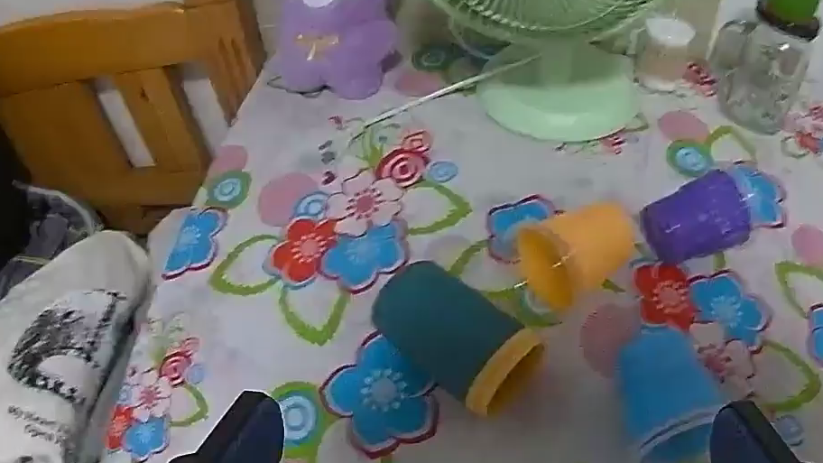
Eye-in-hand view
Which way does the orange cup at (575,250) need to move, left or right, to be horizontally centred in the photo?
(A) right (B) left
B
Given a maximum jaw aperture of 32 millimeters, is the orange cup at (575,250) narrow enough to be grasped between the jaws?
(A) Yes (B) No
B
